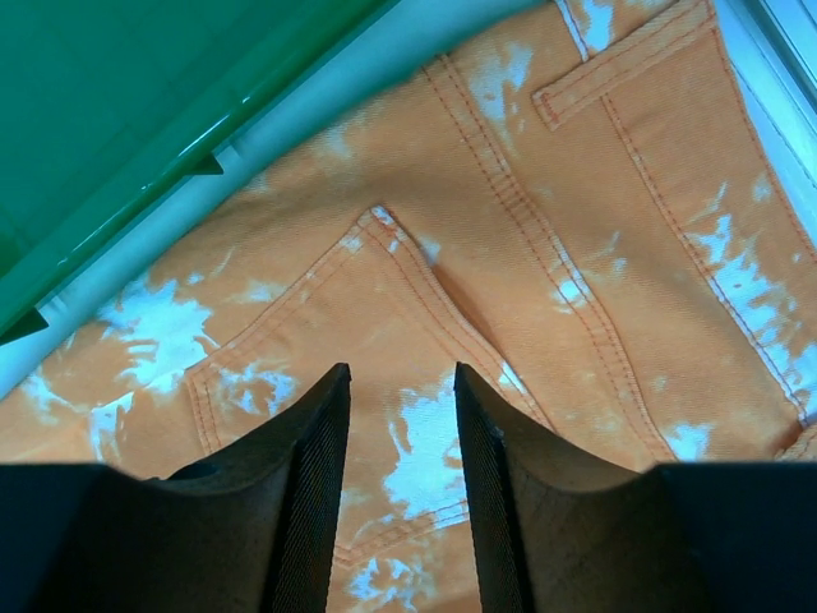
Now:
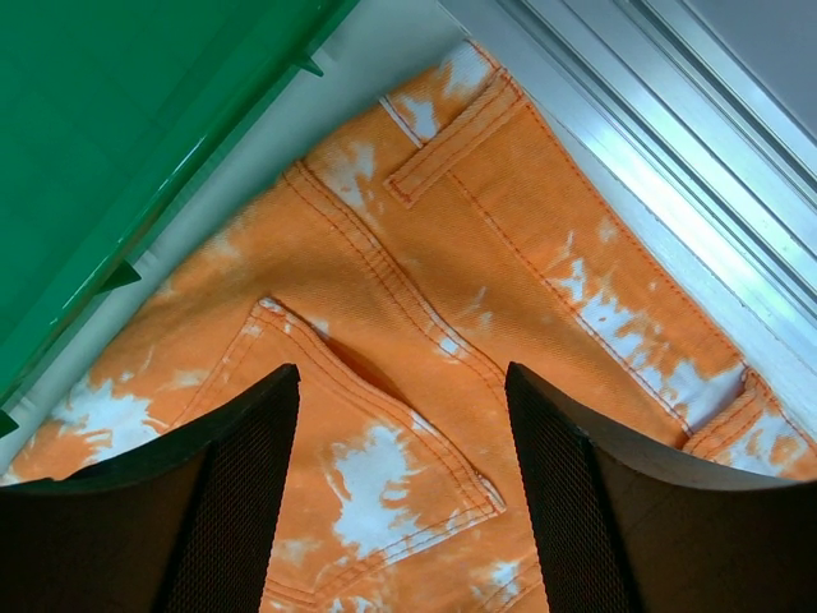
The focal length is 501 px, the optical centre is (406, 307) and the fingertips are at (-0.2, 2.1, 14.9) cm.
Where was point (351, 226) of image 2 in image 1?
[483, 142]
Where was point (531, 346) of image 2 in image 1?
[663, 302]
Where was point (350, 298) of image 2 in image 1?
[472, 221]
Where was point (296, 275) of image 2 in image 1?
[416, 187]
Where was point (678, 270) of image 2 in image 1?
out of view
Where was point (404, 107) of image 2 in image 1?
[580, 9]
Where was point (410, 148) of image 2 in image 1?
[573, 59]
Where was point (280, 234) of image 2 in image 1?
[403, 138]
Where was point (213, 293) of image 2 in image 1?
[314, 195]
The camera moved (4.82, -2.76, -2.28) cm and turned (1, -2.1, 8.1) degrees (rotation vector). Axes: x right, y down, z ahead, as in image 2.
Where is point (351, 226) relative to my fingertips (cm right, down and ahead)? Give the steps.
Match in image 1: (483, 142)
Lens distortion: small
With the camera's turn undone = (483, 142) rotated by (-1, 2.1, -8.1) degrees = (478, 140)
Parallax in x = 478 − 351 = 127 px
Pixels from centre = 478 − 406 = 72 px
Depth = (focal length × move right − pixels from centre × move ahead) ÷ parallax = (501 × 4.82 − 72 × (-2.28)) ÷ 127 = (2414.82 − (-164.16)) ÷ 127 = 2578.98 ÷ 127 = 20.3 cm
Right of the camera = (x − centre x) × depth ÷ focal length = (351 − 406) × 20.3 ÷ 501 = -2.2 cm
Down from the camera = (y − centre y) × depth ÷ focal length = (226 − 307) × 20.3 ÷ 501 = -3.3 cm
From the fingertips = (right, down, depth) − fingertips = (-2.2, -3.3, 20.3) − (-0.2, 2.1, 14.9) = (-2.0, -5.4, 5.4) cm
If I closed now, would that point be between the fingertips? no
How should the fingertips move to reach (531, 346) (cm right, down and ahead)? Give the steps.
Match in image 1: (663, 302)
Lens distortion: small
With the camera's turn undone = (663, 302) rotated by (-1, 2.1, -8.1) degrees = (684, 273)
Parallax in x = 684 − 531 = 153 px
Pixels from centre = 684 − 406 = 278 px
Depth = (focal length × move right − pixels from centre × move ahead) ÷ parallax = (501 × 4.82 − 278 × (-2.28)) ÷ 153 = (2414.82 − (-633.84)) ÷ 153 = 3048.66 ÷ 153 = 19.9 cm
Right of the camera = (x − centre x) × depth ÷ focal length = (531 − 406) × 19.9 ÷ 501 = 5.0 cm
Down from the camera = (y − centre y) × depth ÷ focal length = (346 − 307) × 19.9 ÷ 501 = 1.5 cm
From the fingertips = (right, down, depth) − fingertips = (5.0, 1.5, 19.9) − (-0.2, 2.1, 14.9) = (5.2, -0.6, 5.0) cm
If I closed now, would that point be between the fingertips? no
